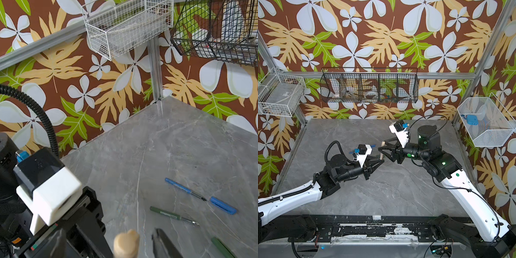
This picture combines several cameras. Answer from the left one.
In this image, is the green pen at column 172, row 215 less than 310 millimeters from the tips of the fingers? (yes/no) no
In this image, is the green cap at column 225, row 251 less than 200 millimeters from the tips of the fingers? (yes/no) no
